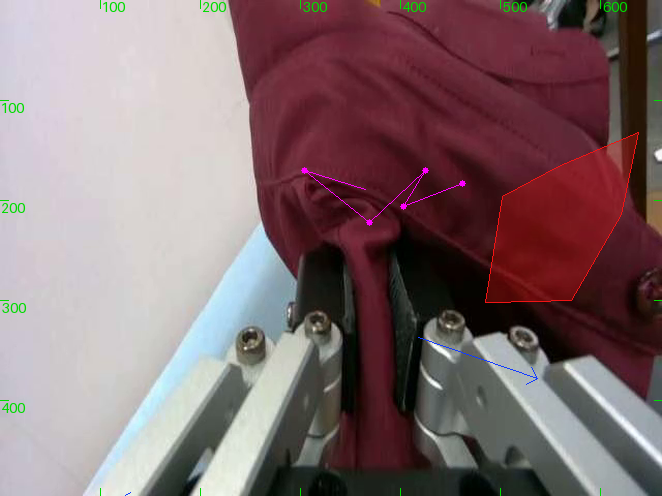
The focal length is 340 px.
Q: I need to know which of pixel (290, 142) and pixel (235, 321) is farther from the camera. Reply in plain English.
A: Depth comparison of pixel (290, 142) and pixel (235, 321): the farther is pixel (235, 321).
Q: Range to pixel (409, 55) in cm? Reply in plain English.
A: The estimated depth of pixel (409, 55) from the camera is 12.4 cm.
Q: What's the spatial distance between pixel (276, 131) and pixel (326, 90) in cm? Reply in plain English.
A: distance from pixel (276, 131) to pixel (326, 90) is roughly 2.5 cm
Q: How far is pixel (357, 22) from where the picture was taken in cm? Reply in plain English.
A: Pixel (357, 22) has a depth from the camera of 13.0 cm.
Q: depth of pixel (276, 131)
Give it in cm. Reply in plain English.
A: In camera coordinates, pixel (276, 131) has a depth of 13.8 cm.
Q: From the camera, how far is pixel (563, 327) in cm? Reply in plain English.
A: Measured from the camera, pixel (563, 327) is 12.9 cm away.
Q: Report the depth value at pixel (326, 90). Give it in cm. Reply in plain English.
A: The distance from the camera to pixel (326, 90) is 12.6 cm.
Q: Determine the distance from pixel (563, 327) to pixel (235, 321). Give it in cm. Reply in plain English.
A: The 3D distance between pixel (563, 327) and pixel (235, 321) comes to 57.0 cm.
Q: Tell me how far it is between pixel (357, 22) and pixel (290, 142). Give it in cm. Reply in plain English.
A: Measured in 3D, the distance from pixel (357, 22) to pixel (290, 142) is 4.4 cm.
